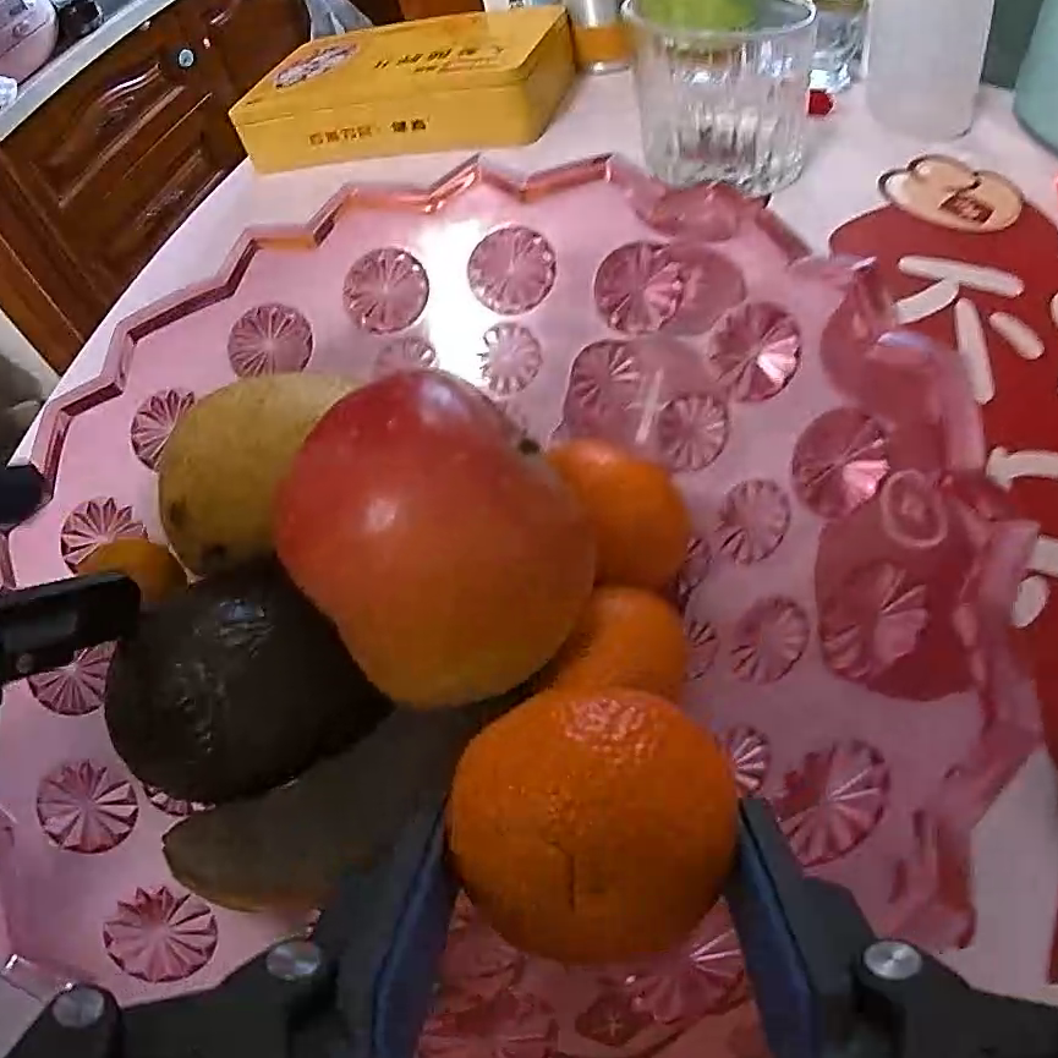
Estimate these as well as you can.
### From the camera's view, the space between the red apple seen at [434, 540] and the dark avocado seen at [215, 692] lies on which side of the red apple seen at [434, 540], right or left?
left

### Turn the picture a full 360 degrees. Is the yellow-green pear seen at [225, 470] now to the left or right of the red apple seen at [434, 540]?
left

